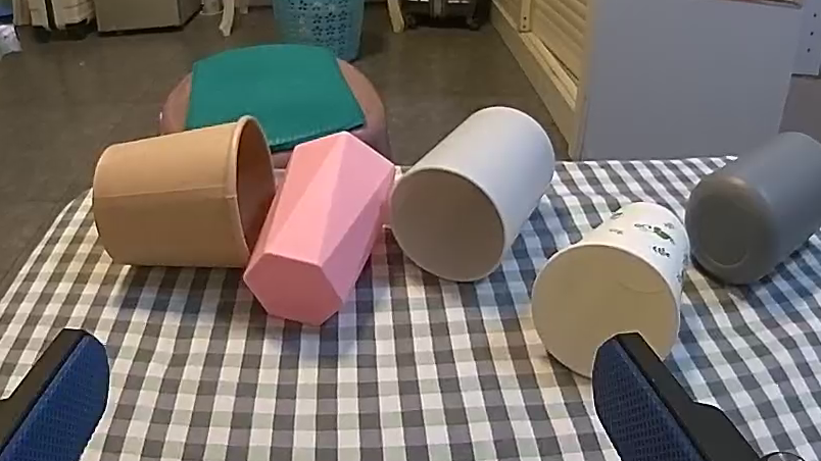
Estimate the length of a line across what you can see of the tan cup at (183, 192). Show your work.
Actual span ≈ 7.2 cm
Edge pixels: (171, 134), (198, 265)
Span in pixels = √((198 − 171)² + (265 − 134)²) = 134 px
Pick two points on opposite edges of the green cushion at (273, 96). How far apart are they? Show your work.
Actual span ≈ 19.0 cm
Edge pixels: (189, 96), (353, 96)
Span in pixels = 353 − 189 = 164 px
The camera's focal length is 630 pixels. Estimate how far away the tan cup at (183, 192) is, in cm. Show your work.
Depth = focal length × actual span ÷ span in pixels = 630 × 7.2 ÷ 134 = 33.9 cm
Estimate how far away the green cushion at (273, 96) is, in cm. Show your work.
Depth = focal length × actual span ÷ span in pixels = 630 × 19.0 ÷ 164 = 73.0 cm
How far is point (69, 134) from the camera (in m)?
1.73
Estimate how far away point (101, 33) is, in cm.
265.2
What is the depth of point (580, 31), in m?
1.50
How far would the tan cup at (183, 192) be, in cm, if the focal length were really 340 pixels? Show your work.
Depth = focal length × actual span ÷ span in pixels = 340 × 7.2 ÷ 134 = 18.3 cm
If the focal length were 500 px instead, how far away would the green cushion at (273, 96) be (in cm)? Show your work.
Depth = focal length × actual span ÷ span in pixels = 500 × 19.0 ÷ 164 = 57.9 cm
